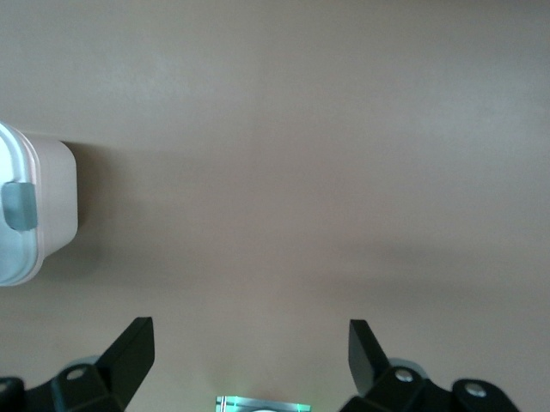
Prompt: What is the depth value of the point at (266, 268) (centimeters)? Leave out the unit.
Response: 62.5

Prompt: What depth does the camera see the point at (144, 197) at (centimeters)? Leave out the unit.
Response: 60.3

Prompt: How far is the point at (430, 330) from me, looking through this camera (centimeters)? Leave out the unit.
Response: 64.4

